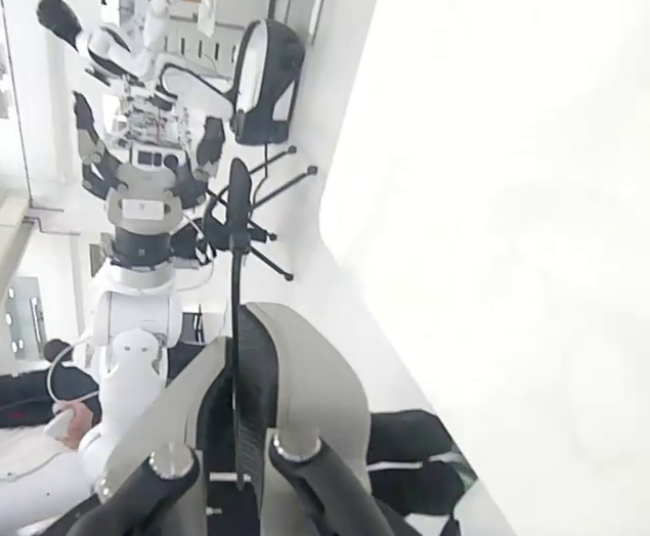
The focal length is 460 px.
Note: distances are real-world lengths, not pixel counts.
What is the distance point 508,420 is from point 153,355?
0.35 m

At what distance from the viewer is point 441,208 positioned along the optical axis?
44.1cm

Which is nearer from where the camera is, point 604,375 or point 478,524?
point 604,375

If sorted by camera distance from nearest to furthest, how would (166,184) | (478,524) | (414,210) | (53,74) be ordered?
(166,184) < (414,210) < (478,524) < (53,74)

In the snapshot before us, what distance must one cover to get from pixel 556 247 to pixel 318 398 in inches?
10.79

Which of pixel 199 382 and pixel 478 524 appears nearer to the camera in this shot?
pixel 199 382

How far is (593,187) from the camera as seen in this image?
1.037ft

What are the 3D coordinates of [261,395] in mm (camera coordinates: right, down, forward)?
(-16, 31, 105)

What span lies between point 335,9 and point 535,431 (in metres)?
2.65

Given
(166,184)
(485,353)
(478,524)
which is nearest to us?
(485,353)

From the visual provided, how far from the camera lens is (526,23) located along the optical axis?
0.38m

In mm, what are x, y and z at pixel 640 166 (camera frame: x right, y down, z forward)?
(161, -49, 294)

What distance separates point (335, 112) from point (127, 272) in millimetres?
2139

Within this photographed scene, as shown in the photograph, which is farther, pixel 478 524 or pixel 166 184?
pixel 478 524

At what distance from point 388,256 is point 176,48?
3061 mm

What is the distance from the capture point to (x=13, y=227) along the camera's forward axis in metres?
5.44

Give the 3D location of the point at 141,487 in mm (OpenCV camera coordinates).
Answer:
(-32, 39, 71)

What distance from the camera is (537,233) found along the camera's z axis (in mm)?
346

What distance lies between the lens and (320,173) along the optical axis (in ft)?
8.41

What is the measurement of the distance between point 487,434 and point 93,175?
40.1 cm

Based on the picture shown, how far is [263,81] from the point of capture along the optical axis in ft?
9.04

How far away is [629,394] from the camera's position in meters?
0.28

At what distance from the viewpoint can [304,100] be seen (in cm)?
286.4
